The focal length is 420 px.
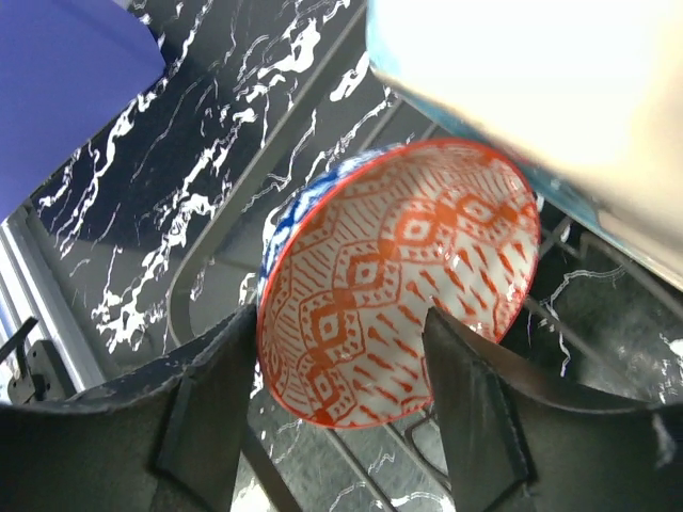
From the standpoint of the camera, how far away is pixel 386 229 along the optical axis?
6.31 inches

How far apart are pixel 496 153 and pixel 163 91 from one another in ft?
1.110

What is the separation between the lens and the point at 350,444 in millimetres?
242

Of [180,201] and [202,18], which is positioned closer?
[180,201]

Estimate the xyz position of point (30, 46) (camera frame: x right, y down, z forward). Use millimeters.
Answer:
(-236, -161, 310)

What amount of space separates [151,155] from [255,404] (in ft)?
0.777

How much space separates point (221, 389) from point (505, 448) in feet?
0.200

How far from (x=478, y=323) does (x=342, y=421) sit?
0.246ft

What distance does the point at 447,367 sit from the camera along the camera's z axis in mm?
108

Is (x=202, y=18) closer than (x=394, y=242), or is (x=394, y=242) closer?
(x=394, y=242)

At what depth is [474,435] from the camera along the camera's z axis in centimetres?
8.5

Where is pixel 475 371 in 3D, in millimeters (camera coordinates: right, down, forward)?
(27, 23, 86)

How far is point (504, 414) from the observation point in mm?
69

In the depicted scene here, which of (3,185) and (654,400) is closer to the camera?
(654,400)

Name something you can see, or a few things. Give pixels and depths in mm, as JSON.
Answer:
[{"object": "bowl", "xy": [395, 277], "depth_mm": 171}]

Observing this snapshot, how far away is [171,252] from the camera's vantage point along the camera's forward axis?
33.5cm

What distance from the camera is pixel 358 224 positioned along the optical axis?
0.502ft

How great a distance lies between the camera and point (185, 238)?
32.9 cm
